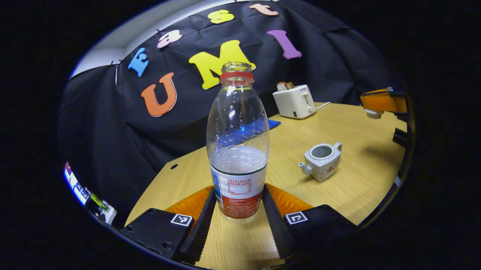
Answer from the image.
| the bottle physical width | 0.057 metres |
